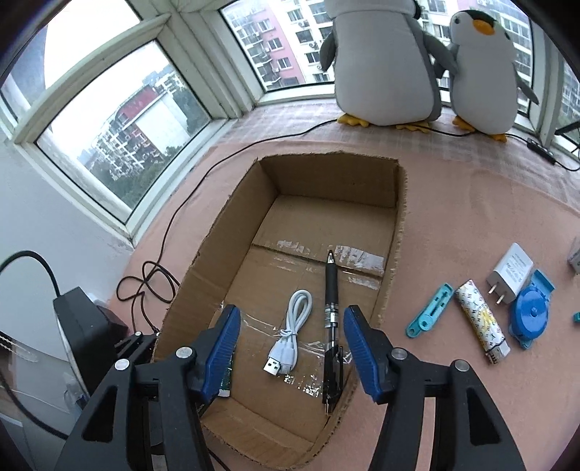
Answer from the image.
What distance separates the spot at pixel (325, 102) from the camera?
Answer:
Around 0.397 m
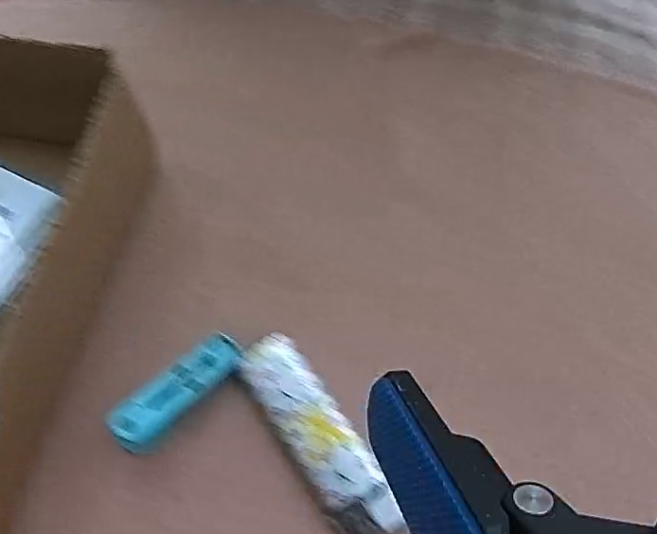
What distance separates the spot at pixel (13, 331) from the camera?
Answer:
Around 0.159 m
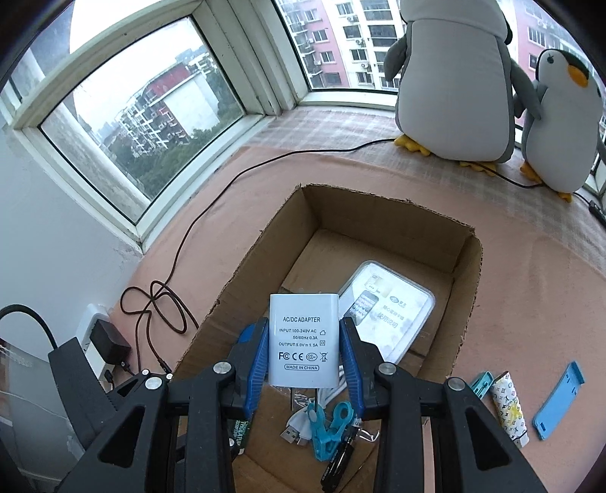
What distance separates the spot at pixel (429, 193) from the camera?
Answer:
Around 0.241 m
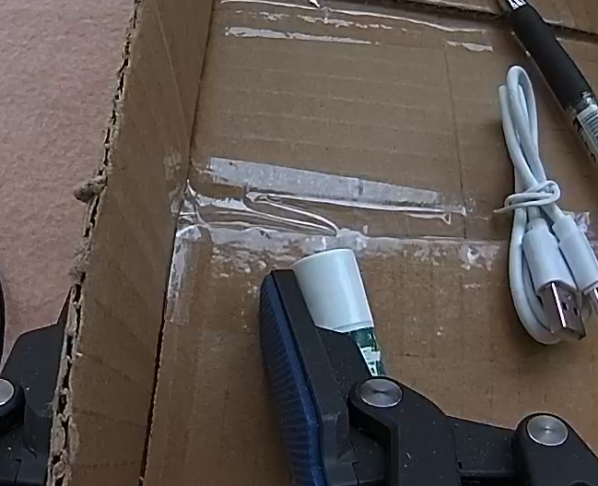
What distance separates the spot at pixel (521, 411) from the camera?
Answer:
Around 0.134 m
